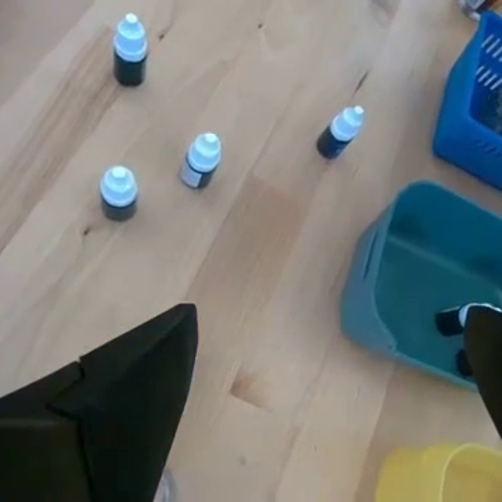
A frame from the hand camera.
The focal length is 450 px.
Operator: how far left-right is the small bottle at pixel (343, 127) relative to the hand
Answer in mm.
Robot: Something like 22 millimeters to the right.
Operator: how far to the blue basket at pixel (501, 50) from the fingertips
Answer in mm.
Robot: Around 352 millimeters to the blue basket at pixel (501, 50).
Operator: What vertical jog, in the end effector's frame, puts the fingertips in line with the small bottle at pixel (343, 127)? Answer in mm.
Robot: The up/down move of the end effector in its own frame that lines it up with the small bottle at pixel (343, 127) is 25 millimeters up.
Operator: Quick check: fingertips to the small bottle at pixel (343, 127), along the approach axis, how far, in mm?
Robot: Roughly 208 millimeters.
